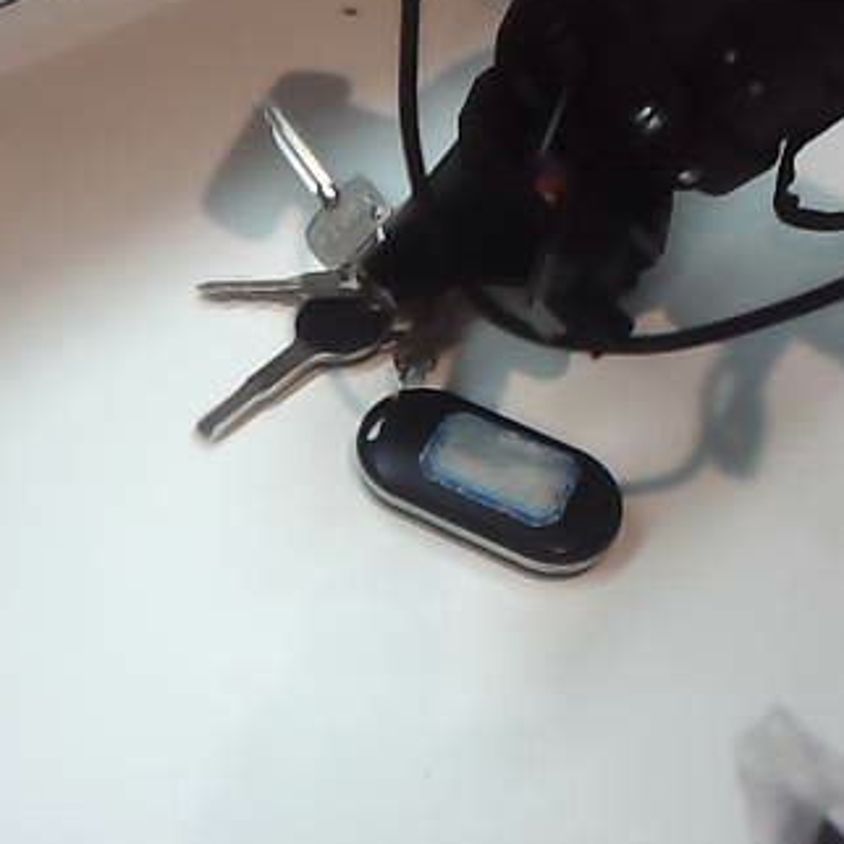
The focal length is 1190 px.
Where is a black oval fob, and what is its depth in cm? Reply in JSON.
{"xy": [465, 470], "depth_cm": 29.3}
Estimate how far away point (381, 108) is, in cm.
40.1
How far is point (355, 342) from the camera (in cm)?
32.2
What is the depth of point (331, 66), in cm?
41.4
